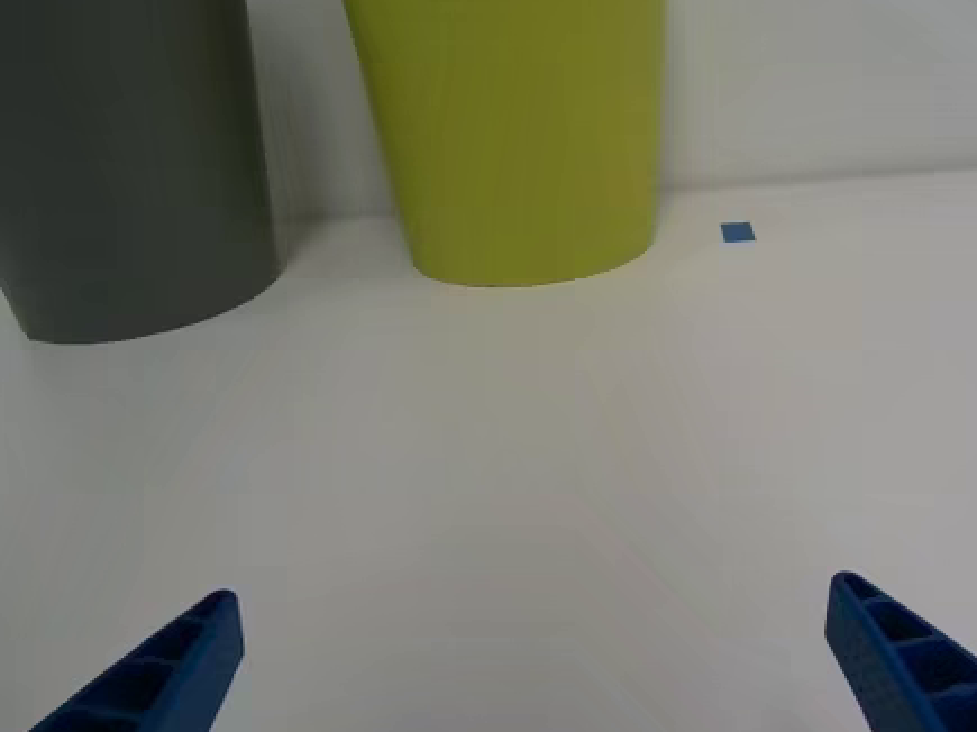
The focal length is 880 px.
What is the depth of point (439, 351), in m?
0.435
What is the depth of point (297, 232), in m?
0.656
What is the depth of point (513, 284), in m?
0.505
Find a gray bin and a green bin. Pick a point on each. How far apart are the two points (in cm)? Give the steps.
Gray bin: at (124, 115), depth ≈ 44.6 cm
Green bin: at (506, 61), depth ≈ 44.5 cm
Gap in the image plane ≈ 19.6 cm
Depth gap = 44.6 - 44.5 = 0.1 cm
Straight-line distance = sqrt(gap in the image plane^2 + depth gap^2) = sqrt(19.6^2 + 0.1^2) = 19.6 cm
